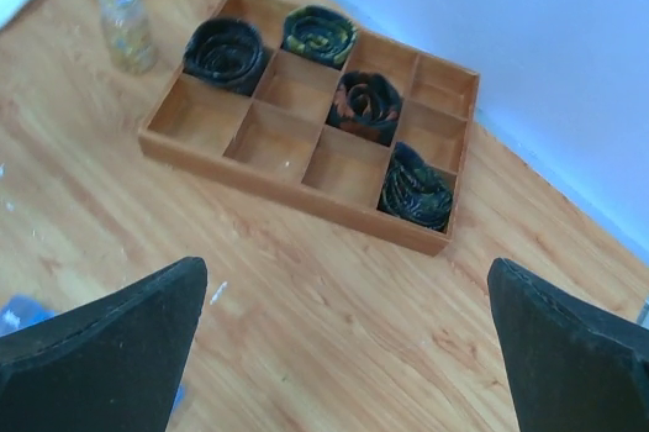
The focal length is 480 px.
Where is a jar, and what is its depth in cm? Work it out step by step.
Pixel: (125, 19)
Edges: (104, 33), (149, 22)
Apparent span = √((149 − 104)² + (33 − 22)²) = 46 px
Actual span ≈ 4.9 cm
Depth = focal length × actual span ÷ apparent span = 480 × 4.9 ÷ 46 = 51.1 cm
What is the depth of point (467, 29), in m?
0.632
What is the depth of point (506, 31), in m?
0.599
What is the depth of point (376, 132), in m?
0.537
